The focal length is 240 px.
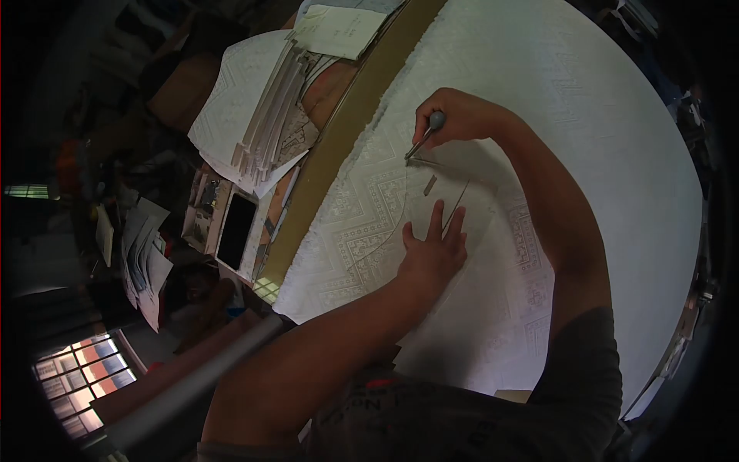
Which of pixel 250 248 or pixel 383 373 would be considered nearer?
pixel 383 373

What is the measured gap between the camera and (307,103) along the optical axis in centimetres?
42.4

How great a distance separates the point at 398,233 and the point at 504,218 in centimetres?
18.7

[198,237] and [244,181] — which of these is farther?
[198,237]

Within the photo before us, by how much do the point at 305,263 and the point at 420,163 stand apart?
26.7cm

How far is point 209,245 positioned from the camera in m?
0.452

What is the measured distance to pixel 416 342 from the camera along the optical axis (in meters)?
0.373

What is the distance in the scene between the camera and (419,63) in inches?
14.41

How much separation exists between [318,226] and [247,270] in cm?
20.8

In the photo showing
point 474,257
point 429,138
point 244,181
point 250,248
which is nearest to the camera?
point 429,138

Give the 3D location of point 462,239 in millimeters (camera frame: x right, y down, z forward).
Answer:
(150, 22, 346)

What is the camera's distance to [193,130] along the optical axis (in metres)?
0.350

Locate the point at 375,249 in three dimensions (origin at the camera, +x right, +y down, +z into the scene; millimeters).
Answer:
(15, 41, 393)

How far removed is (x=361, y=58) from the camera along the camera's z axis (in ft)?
1.320

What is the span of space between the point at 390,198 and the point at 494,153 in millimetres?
201

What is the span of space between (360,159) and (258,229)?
0.252 m

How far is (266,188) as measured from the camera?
17.54 inches

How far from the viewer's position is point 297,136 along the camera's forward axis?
16.65 inches

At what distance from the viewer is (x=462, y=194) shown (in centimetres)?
36.3

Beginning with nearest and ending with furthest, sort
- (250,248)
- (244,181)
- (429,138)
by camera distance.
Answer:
(429,138) < (244,181) < (250,248)

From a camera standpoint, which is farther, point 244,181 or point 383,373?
point 244,181

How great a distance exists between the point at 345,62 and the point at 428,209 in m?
0.344

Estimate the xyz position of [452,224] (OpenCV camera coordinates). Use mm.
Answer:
(133, -2, 345)
